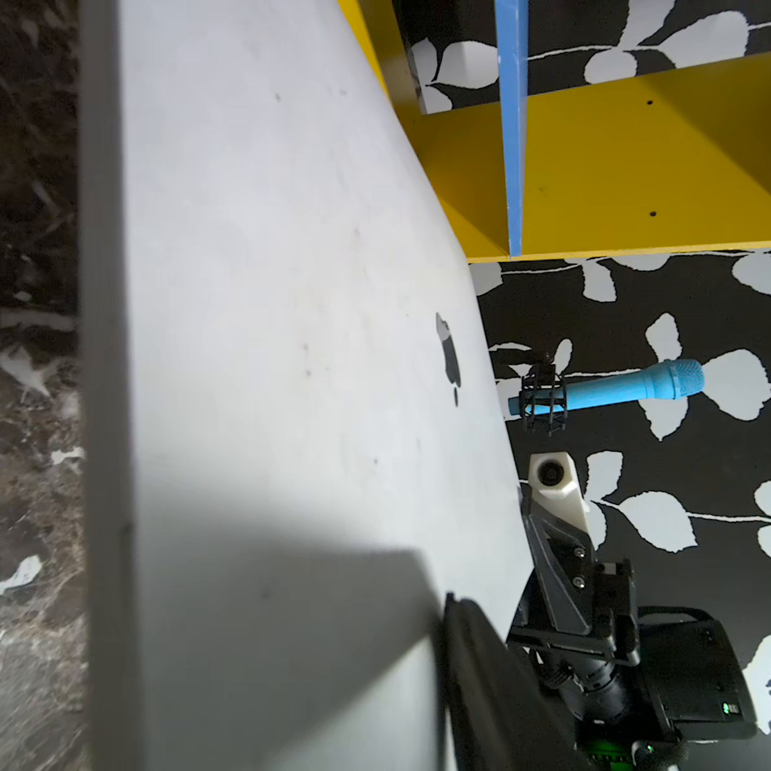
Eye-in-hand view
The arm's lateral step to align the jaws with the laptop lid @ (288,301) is 1.1 centimetres to the left.
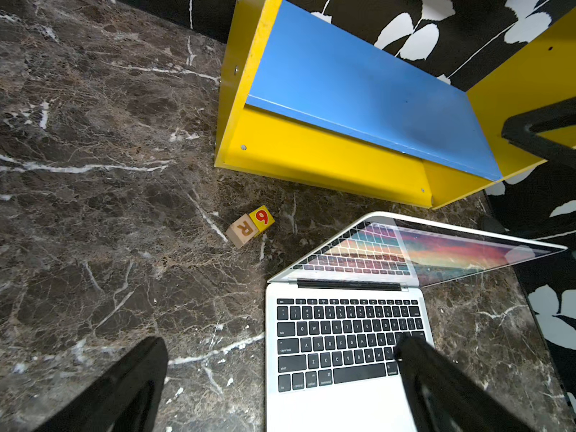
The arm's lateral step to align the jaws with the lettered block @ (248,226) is 4.4 centimetres to the left.
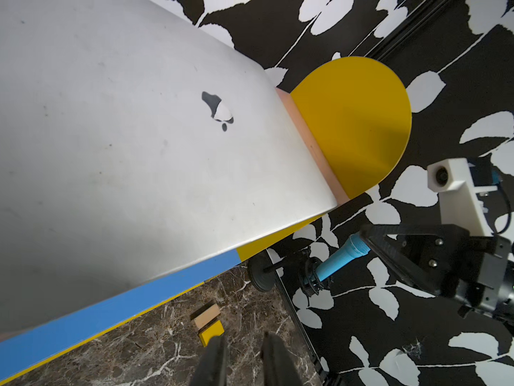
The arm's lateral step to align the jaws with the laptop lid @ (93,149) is 7.1 centimetres to the left.
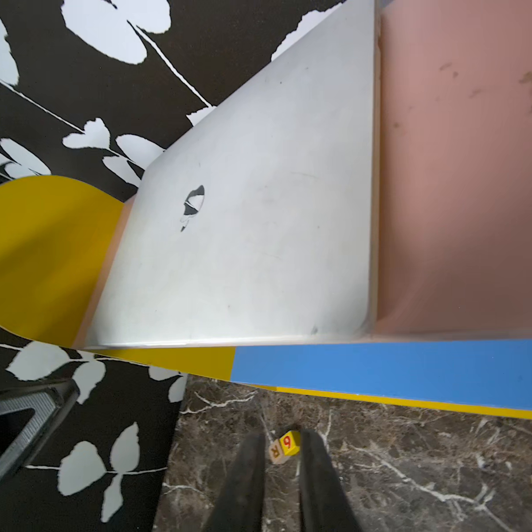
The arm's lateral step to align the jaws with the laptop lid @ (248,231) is 2.0 centimetres to the left.
